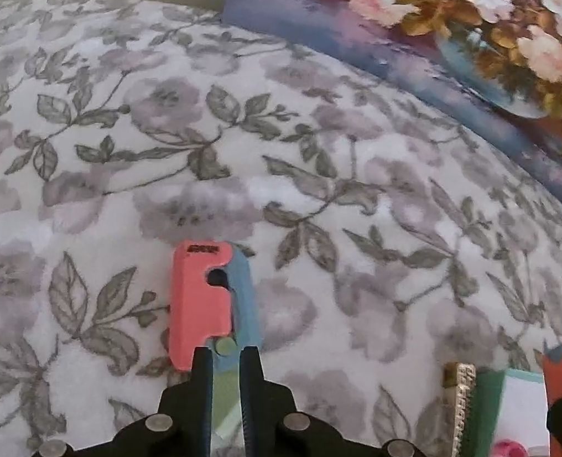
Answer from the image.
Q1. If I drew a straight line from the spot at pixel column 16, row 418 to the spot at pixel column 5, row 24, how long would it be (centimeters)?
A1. Roughly 49.8 centimeters.

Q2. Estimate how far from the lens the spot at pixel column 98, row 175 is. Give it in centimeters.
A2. About 20.8 centimeters from the camera.

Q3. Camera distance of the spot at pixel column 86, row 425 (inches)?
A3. Estimated at 5.3 inches.

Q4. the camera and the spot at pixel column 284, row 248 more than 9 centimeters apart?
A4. yes

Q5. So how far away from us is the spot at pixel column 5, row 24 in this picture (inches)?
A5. Around 11.6 inches.

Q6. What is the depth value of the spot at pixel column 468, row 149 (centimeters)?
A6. Estimated at 33.7 centimeters.

